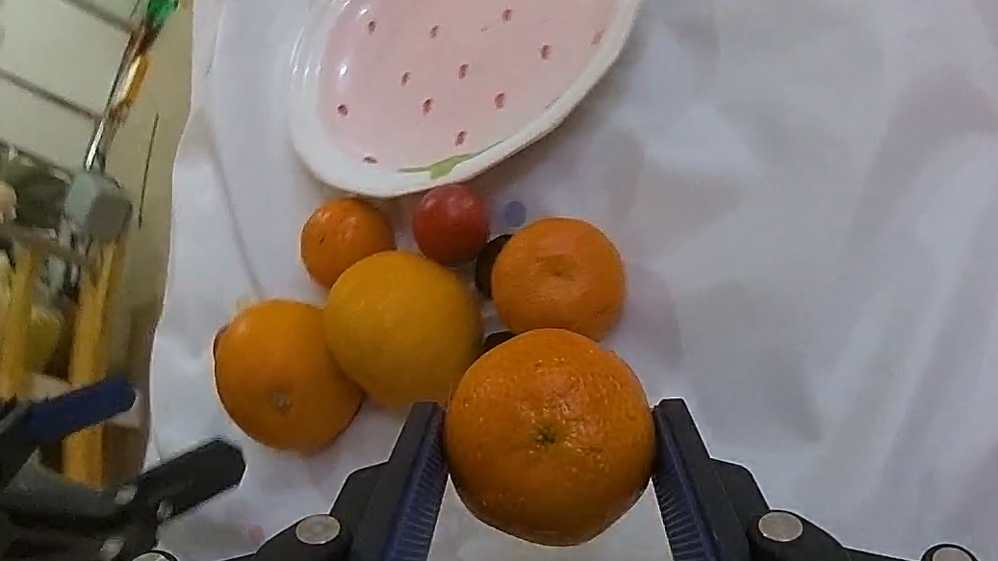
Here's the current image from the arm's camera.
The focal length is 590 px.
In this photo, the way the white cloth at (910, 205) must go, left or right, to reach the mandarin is left.
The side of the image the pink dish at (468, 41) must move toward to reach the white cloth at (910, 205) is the right.
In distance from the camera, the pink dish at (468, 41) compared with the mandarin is farther.
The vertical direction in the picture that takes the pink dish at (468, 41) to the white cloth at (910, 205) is down.
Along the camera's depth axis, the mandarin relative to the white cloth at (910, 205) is closer.
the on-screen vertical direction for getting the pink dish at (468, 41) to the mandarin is down
